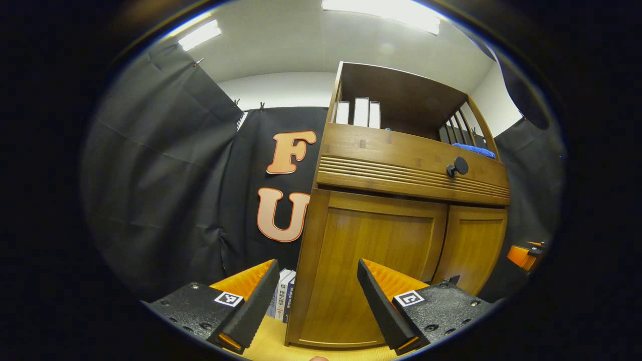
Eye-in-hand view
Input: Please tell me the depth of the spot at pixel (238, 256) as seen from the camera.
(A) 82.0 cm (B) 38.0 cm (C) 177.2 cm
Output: A
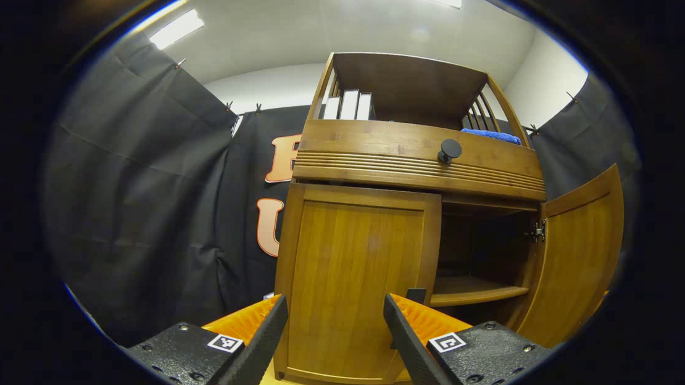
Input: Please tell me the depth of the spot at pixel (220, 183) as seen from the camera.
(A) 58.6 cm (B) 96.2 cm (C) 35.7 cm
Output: B
